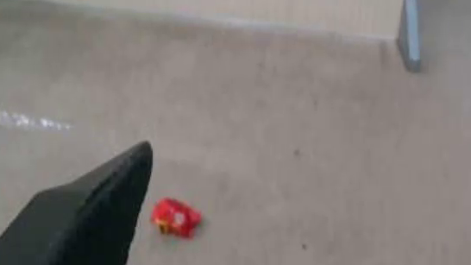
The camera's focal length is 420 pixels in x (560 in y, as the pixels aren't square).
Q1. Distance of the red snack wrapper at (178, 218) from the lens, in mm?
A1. approximately 609 mm

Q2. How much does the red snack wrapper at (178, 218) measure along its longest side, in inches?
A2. approximately 2.5 in

